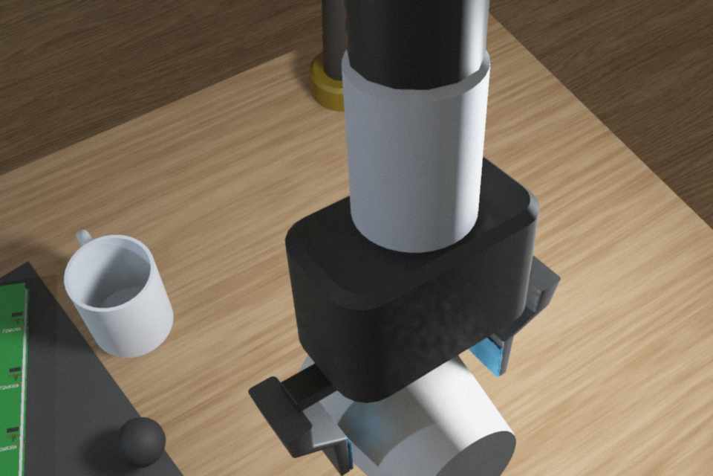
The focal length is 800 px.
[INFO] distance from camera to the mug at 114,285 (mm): 728
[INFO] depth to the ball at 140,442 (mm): 627
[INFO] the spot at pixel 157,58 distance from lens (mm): 2132
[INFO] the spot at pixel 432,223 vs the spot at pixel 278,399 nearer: spot at pixel 432,223
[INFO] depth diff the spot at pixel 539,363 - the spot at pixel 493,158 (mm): -124
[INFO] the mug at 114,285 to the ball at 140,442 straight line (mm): 163
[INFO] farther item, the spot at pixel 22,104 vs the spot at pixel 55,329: spot at pixel 22,104
